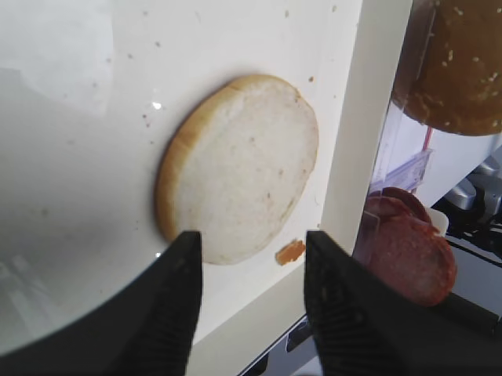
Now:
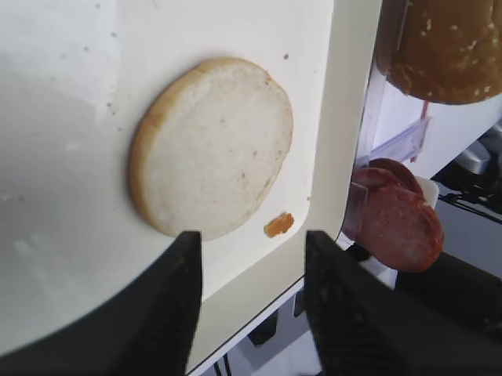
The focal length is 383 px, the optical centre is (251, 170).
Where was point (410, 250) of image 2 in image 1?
[423, 282]
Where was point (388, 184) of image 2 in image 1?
[400, 213]
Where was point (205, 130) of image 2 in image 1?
[236, 148]
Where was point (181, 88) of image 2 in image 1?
[217, 103]
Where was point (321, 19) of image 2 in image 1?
[344, 45]
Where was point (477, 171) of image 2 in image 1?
[464, 206]
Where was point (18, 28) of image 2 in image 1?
[64, 28]
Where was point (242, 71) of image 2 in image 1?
[275, 90]
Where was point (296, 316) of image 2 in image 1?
[289, 350]
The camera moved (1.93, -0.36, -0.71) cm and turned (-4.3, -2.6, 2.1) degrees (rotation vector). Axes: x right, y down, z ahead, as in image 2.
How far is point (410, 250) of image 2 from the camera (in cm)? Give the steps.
Same point in image 1: (423, 282)
Lens distortion: small
Corrected for the turn = (423, 282) rotated by (4.3, 2.6, -2.1) degrees = (444, 247)
Parallax in x = 444 - 410 = 34 px
Pixels from centre = 444 - 251 = 193 px
Depth = (focal length × move right - pixels from centre × move ahead) / parallax = (383 × 1.93 - 193 × (-0.71)) / 34 = (739.19 - (-137.03)) / 34 = 876.22 / 34 = 25.8 cm
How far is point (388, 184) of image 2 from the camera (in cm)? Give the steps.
Same point in image 1: (400, 213)
Lens distortion: small
Corrected for the turn = (400, 213) rotated by (4.3, 2.6, -2.1) degrees = (421, 179)
Parallax in x = 421 - 388 = 33 px
Pixels from centre = 421 - 251 = 170 px
Depth = (focal length × move right - pixels from centre × move ahead) / parallax = (383 × 1.93 - 170 × (-0.71)) / 33 = (739.19 - (-120.7)) / 33 = 859.89 / 33 = 26.1 cm
